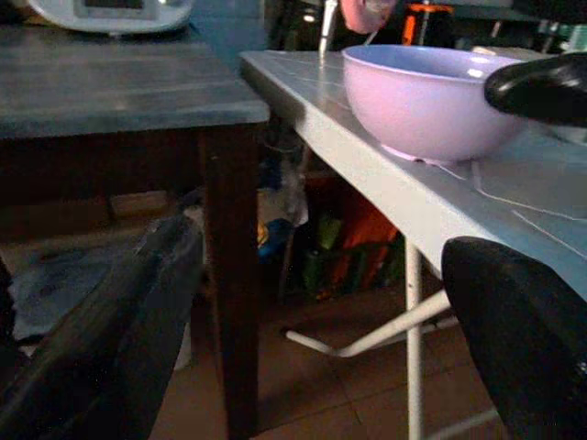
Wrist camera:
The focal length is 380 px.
Checking the point at (544,235) against the point at (115,84), the farther from the camera turns out to be the point at (115,84).
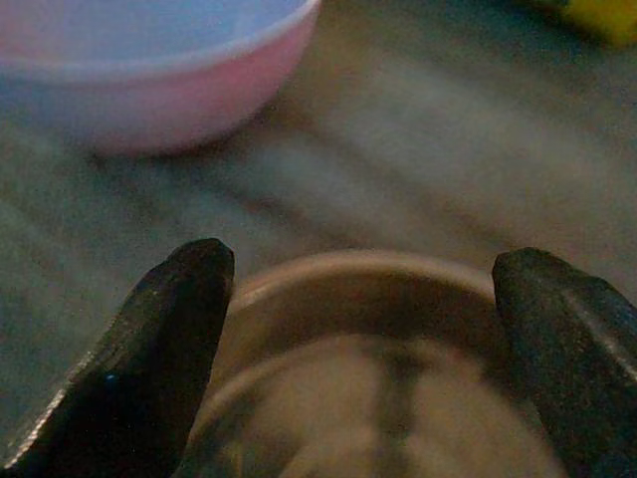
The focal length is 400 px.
Checking the point at (423,140) against the point at (562,361), the farther from the camera turns out to be the point at (423,140).
